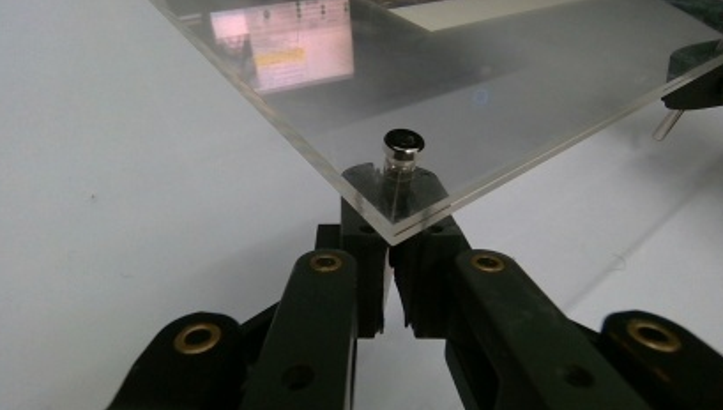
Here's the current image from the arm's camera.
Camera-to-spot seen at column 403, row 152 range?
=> about 9.1 cm
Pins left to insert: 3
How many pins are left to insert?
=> 3 pins
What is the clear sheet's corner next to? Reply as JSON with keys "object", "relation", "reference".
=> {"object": "clear sheet's corner", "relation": "next to", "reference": "black gripper jaws"}
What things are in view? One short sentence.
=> A clear plastic sheet, a shiny metal pin, black gripper jaws and a white surface are in view.
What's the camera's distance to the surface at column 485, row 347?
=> about 6.2 cm
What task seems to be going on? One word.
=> Assembly
